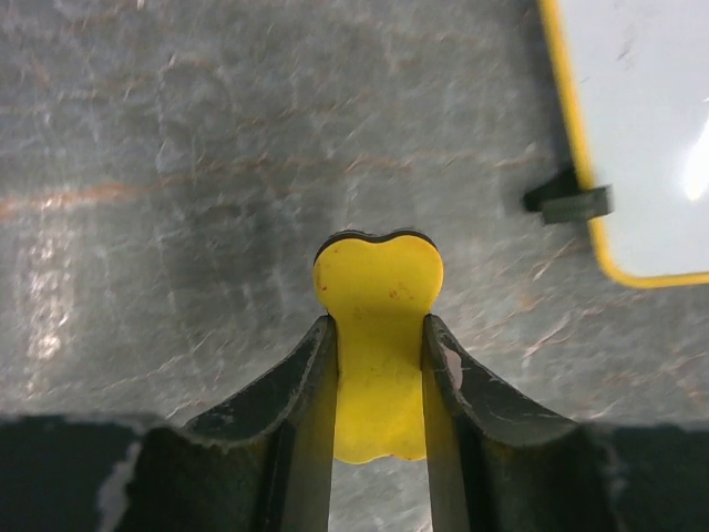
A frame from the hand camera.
Question: Between the yellow eraser at (379, 278) and point (151, 164), which is further from where the shot was taken? Format: JSON
Answer: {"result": "point (151, 164)"}

Question: please estimate depth for point (136, 358)
Report lengths in m. Format: JSON
Answer: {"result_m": 0.178}

Question: Of point (197, 120) and point (325, 449), which one is farther from the camera? Format: JSON
Answer: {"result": "point (197, 120)"}

Question: Would point (353, 75) be more than 0.34 metres from the camera in this shot? Format: JSON
Answer: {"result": false}

Question: Between point (311, 472) and point (13, 426), what's closest to the camera? Format: JSON
Answer: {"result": "point (13, 426)"}

Question: Compute the norm of the vector from point (311, 472) to point (136, 358). Report lengths in m. Format: JSON
Answer: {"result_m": 0.116}

Question: Not the pixel distance, the real one: how far is point (353, 75) from the yellow eraser at (379, 278), in m? Format: JSON
Answer: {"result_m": 0.099}

